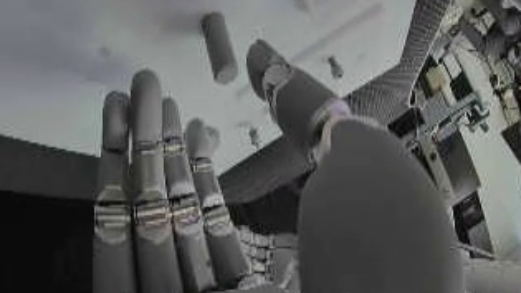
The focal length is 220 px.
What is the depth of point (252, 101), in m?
0.260
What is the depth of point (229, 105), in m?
0.249
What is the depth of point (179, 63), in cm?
16.7
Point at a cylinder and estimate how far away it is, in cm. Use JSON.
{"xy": [214, 25], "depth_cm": 13.1}
